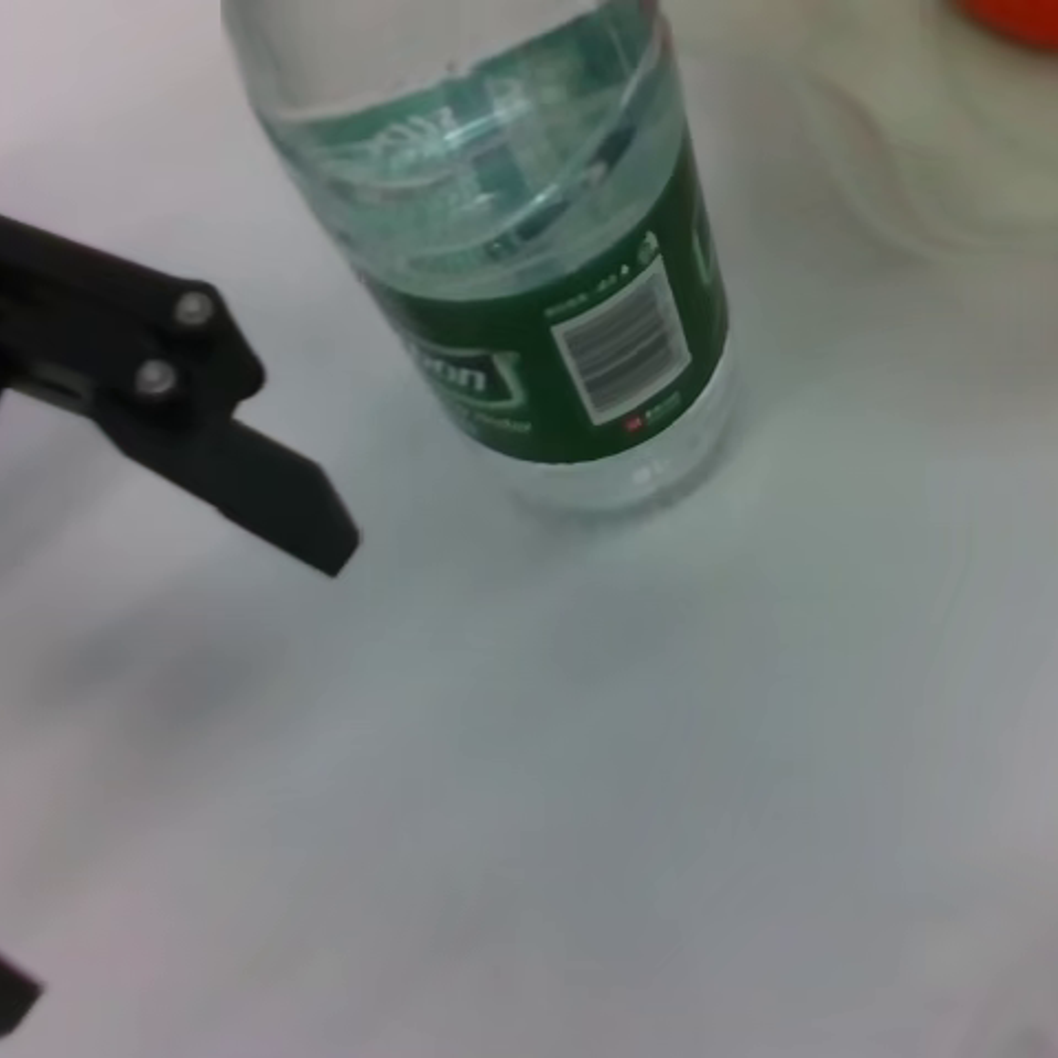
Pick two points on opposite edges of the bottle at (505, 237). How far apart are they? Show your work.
Physical span ≈ 5.5 cm
Opposite edges: (352, 270), (702, 197)
Apparent span = sqrt((702 - 352)^2 + (270 - 197)^2) = 358 px
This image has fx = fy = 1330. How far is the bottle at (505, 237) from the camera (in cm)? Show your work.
Distance = focal length * physical span / apparent span = 1330 * 5.5 / 358 = 20.4 cm
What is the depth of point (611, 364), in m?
0.21
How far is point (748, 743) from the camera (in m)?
0.24
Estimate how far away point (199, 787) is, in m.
0.26
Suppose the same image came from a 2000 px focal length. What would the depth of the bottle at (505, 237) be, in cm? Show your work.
Distance = focal length * physical span / apparent span = 2000 * 5.5 / 358 = 30.7 cm
